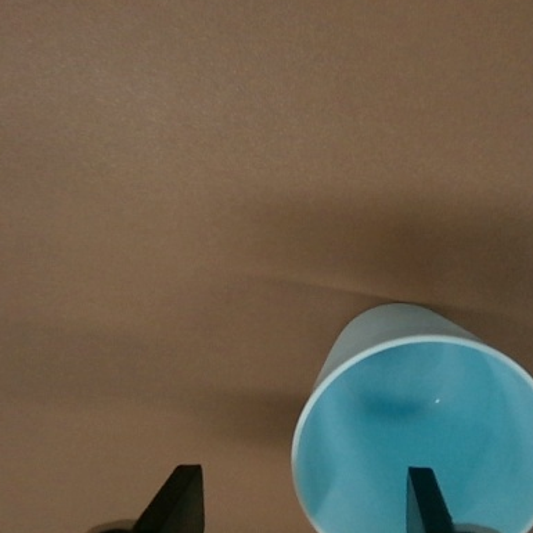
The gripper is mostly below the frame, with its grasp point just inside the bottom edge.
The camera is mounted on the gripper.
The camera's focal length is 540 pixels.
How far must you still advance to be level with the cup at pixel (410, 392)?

70 mm

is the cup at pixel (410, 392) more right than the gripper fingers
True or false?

True

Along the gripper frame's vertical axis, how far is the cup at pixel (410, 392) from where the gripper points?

20 mm up

